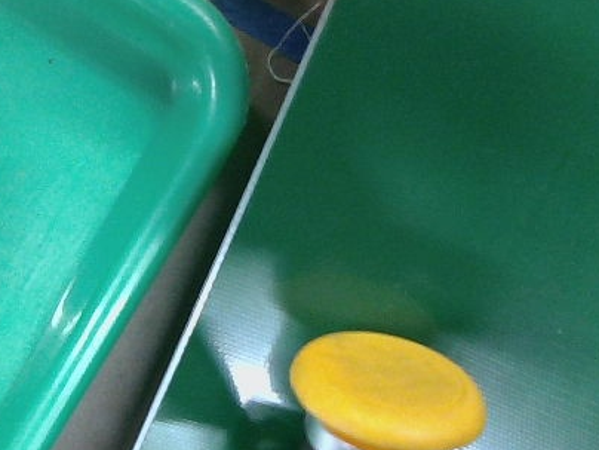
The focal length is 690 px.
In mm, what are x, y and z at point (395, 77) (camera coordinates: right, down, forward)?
(19, -29, 138)

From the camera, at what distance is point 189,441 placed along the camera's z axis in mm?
154

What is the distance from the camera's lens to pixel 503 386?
15.3 centimetres

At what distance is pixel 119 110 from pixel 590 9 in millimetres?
128

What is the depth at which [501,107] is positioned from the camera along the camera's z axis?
5.49 inches

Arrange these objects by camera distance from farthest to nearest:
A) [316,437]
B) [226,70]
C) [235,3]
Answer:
1. [235,3]
2. [226,70]
3. [316,437]

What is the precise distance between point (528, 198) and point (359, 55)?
0.045 meters

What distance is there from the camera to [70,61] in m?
0.200

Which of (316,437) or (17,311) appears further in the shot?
(17,311)

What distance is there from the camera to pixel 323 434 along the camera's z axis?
5.20 inches

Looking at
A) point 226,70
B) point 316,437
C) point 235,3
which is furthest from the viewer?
point 235,3

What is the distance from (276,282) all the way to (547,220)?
0.191ft

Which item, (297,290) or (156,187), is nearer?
(297,290)

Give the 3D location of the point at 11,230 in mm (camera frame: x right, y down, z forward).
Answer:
(-89, 2, 211)

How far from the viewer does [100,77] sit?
20.1 cm

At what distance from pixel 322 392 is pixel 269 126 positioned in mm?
98

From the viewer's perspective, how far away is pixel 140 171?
204mm

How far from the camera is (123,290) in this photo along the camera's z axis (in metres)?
0.192

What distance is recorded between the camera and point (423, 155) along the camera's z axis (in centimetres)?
14.1

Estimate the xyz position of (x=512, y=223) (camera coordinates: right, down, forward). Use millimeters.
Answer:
(44, 0, 145)

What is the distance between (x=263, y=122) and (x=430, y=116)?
7.9 centimetres

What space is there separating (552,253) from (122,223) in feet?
0.389

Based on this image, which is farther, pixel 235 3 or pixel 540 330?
pixel 235 3
